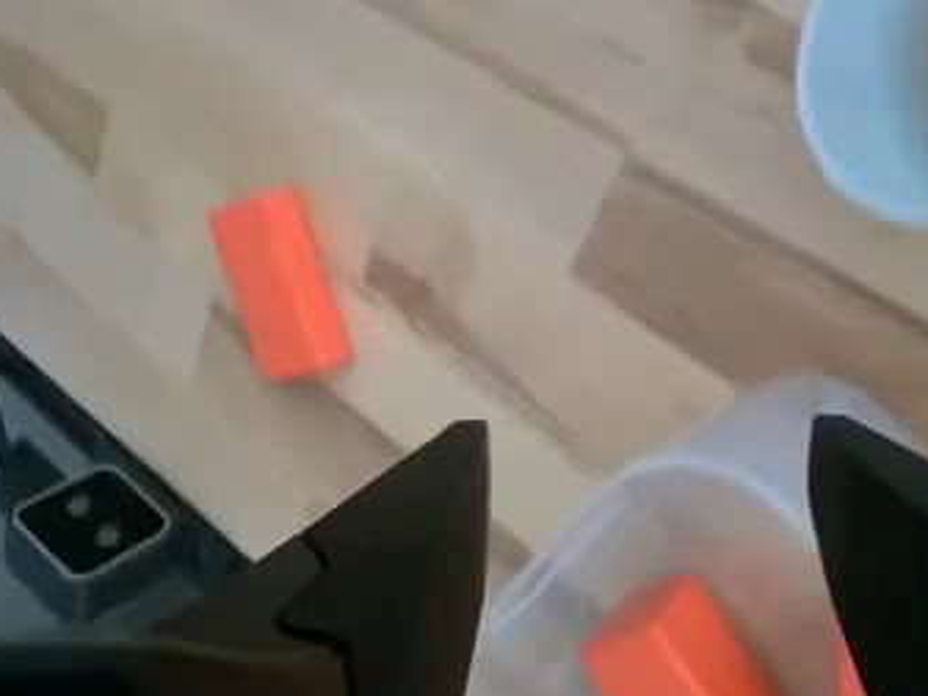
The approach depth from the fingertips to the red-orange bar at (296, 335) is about 17.4 centimeters.
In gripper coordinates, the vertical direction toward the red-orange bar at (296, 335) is down.
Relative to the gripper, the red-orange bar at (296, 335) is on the left.
